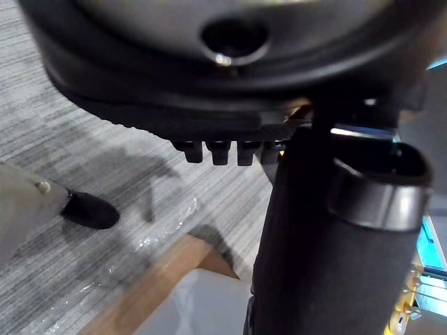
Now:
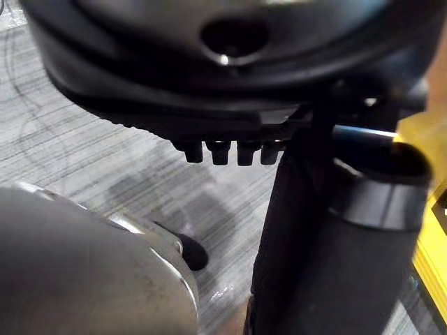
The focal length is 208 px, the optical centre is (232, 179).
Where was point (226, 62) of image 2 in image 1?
moved
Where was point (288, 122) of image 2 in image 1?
on the gripper
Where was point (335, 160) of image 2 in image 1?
on the gripper
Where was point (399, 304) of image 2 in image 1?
hidden
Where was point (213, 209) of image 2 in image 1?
[121, 164]
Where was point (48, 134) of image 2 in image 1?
out of view
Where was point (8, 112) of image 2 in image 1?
out of view
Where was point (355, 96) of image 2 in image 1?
on the gripper
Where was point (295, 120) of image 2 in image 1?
on the gripper
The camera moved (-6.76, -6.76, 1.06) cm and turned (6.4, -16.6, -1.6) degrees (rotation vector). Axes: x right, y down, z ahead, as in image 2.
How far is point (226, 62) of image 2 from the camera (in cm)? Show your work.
Same point in image 1: it moved, so can't triangulate
Depth ≈ 4.4 cm
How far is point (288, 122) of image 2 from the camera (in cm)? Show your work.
Same point in image 1: it moves with the camera, so can't triangulate
Depth ≈ 6.5 cm
